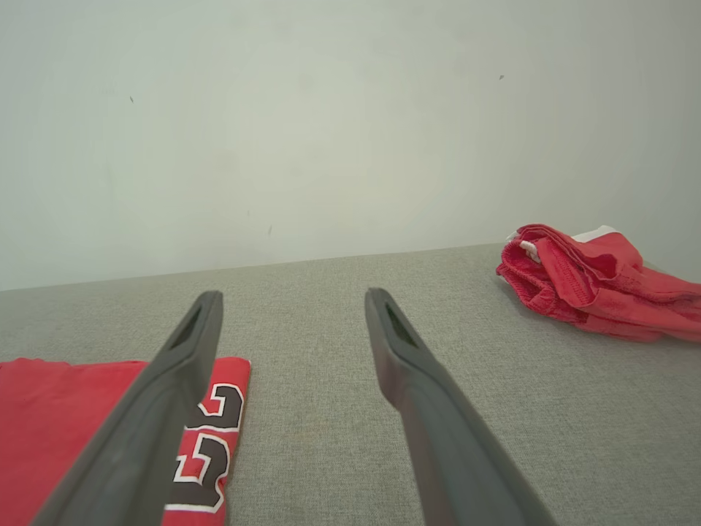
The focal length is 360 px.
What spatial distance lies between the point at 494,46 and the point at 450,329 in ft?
1.523

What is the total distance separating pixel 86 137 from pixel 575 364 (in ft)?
2.449

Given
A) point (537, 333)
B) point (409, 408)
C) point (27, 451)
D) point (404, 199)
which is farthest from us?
point (404, 199)

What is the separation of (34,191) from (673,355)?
2.986ft

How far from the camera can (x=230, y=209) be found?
0.630m

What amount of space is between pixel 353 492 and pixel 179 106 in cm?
60.4

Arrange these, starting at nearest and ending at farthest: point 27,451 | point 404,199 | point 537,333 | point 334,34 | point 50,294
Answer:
point 27,451 → point 537,333 → point 50,294 → point 334,34 → point 404,199

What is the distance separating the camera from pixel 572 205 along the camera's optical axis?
65.5 centimetres

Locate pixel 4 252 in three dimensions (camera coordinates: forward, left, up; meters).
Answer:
(0.635, 0.705, 0.026)

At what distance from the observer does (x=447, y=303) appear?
0.355 meters

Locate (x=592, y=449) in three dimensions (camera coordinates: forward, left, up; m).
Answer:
(0.213, -0.141, -0.109)

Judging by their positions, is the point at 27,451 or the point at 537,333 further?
the point at 537,333

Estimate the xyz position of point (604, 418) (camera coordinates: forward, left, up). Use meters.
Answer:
(0.232, -0.159, -0.098)

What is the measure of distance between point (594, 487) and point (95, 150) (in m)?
0.763

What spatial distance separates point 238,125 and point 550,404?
1.842 ft

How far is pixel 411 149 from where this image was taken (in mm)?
610

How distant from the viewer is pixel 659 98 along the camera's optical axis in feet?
1.964

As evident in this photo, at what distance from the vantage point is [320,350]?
0.294 metres

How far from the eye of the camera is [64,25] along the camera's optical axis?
0.513m

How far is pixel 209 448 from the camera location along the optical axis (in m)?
0.189

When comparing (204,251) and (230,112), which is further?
(204,251)

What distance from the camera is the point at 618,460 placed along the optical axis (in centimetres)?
20.6

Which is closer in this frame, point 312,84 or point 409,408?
point 409,408
